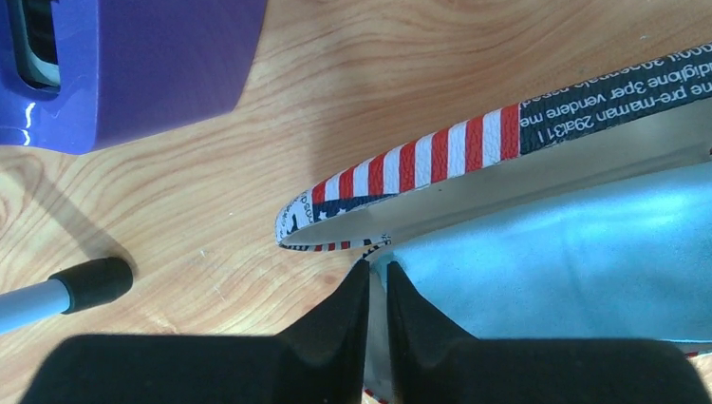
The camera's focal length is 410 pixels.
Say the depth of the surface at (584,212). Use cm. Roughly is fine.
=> 13
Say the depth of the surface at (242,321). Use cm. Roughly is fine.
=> 20
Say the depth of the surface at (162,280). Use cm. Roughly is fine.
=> 19
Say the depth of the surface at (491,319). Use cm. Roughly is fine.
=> 14
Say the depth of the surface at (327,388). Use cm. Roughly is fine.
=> 5
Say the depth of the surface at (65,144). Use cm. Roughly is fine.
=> 9
